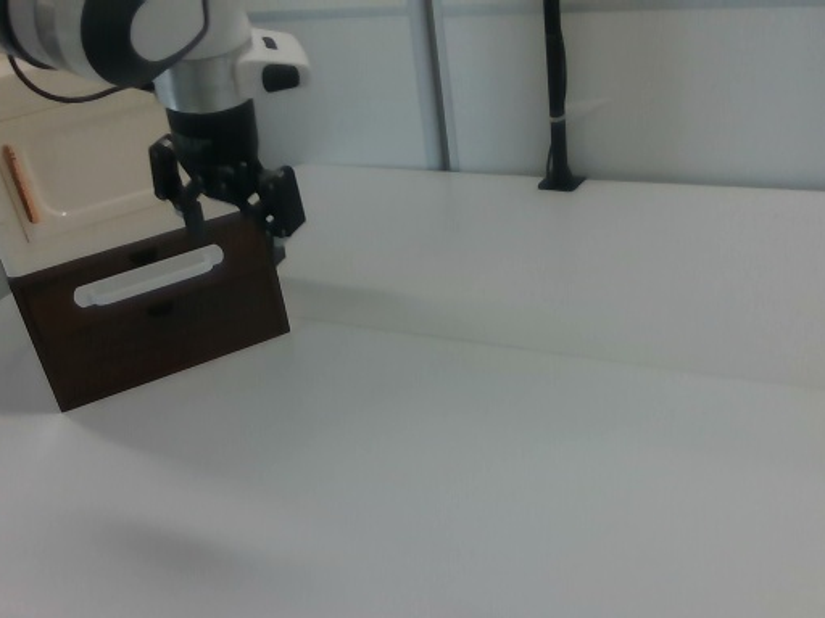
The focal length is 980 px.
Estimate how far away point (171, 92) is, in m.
0.798
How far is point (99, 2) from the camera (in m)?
0.664
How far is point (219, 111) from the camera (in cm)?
83.8
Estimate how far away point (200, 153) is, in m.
0.840
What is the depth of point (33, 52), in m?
0.715
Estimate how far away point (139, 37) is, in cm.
68.5
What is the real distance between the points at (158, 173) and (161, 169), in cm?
0.7
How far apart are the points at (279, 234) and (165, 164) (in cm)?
12.5
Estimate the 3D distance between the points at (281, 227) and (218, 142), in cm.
9.7
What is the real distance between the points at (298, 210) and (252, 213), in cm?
4.2
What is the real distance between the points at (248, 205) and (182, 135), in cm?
8.5
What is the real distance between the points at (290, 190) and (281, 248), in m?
0.063
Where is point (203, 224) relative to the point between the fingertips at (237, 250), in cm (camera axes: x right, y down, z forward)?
-3.5, -2.7, 1.0
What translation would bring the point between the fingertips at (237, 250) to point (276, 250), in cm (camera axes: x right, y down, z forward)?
4.3, 0.5, -3.5
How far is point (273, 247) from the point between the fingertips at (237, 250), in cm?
5.6
